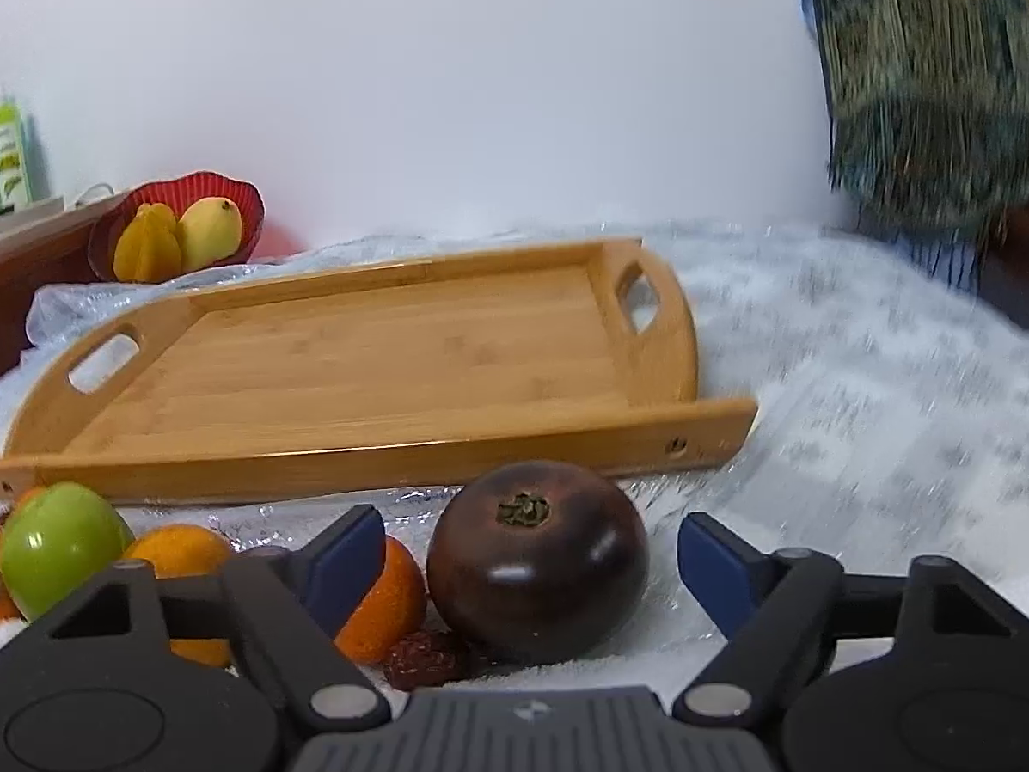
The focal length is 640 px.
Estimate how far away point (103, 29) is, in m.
0.658
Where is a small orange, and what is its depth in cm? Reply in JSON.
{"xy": [391, 612], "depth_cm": 16.6}
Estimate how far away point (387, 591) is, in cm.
16.8
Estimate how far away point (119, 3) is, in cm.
64.4
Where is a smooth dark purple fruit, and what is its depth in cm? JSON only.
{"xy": [539, 554], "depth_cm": 15.8}
